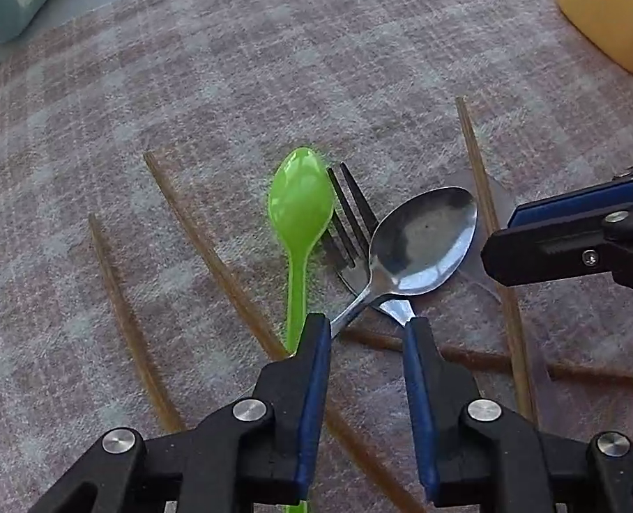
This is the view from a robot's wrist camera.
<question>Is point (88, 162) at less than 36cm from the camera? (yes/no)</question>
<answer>Yes</answer>
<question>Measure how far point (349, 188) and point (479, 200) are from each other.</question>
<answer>5.9cm</answer>
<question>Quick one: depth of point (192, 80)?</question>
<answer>19.5cm</answer>
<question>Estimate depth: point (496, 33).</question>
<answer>21.1cm</answer>
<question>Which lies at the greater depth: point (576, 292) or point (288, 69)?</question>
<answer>Point (288, 69)</answer>
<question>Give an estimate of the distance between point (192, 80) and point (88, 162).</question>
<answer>6.5cm</answer>
